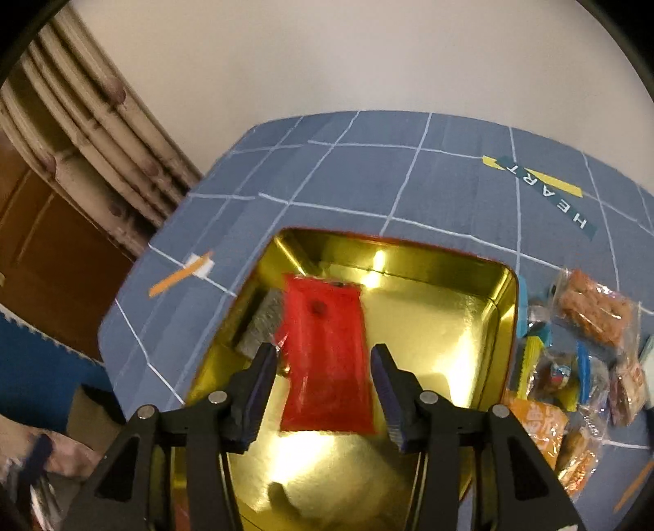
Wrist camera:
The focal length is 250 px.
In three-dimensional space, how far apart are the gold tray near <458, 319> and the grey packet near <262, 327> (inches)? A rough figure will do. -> approx. 6 inches
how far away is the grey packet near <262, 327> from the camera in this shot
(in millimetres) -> approx. 178 millimetres
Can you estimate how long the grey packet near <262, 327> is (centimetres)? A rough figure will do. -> approx. 5 centimetres
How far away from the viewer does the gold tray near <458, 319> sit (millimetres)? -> approx. 157 millimetres
